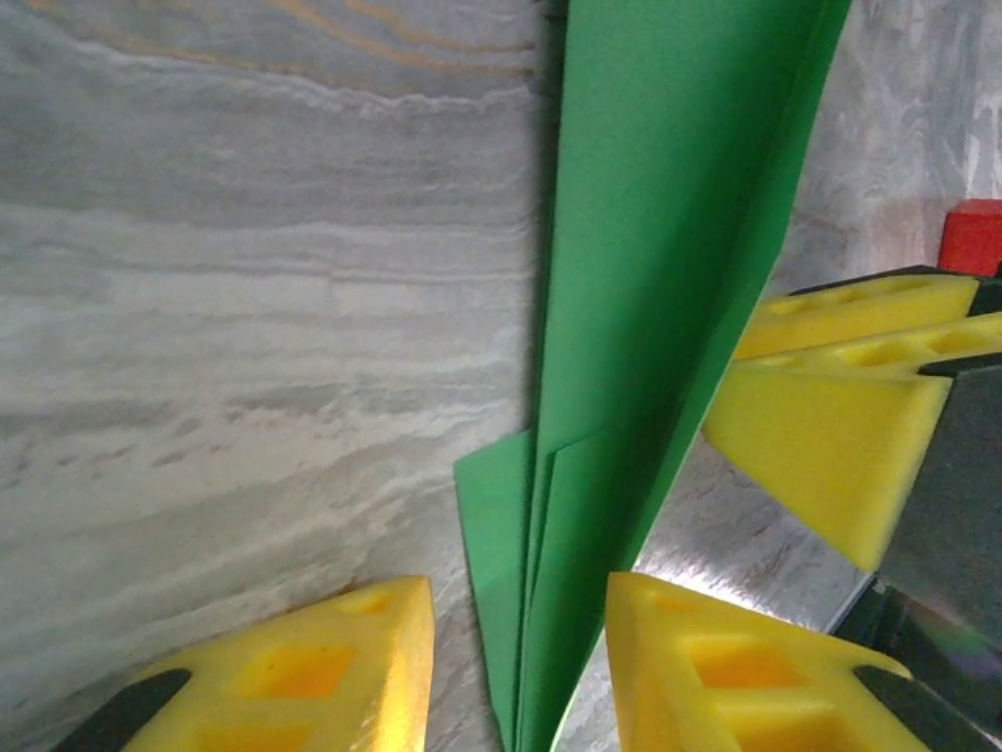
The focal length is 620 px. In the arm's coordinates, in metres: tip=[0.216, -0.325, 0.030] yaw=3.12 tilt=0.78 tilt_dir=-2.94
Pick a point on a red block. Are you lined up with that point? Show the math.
Red block: pixel (973, 234)
Spot straight below the gripper: (449, 562)
Error right in the image ≈ 0.270 m
Error up in the image ≈ 0.044 m
Image right, in the arm's axes = (cos(yaw), sin(yaw)) = (cos(3.12), sin(3.12)) = (-1.000, 0.022)
Image up, in the arm's axes = (-sin(yaw), cos(yaw)) = (-0.022, -1.000)
Move = error right · image right + error up · image up = 0.270 · (-1.000, 0.022) + 0.044 · (-0.022, -1.000) = (-0.271, -0.038) m
New position = tip + move = (0.216, -0.325) + (-0.271, -0.038) = (-0.055, -0.363) m
Distance to move = √((-0.271)² + (-0.038)²) = 0.274 m
Lined up (within 0.02 m)? 0.274 ≥ 0.02, so no
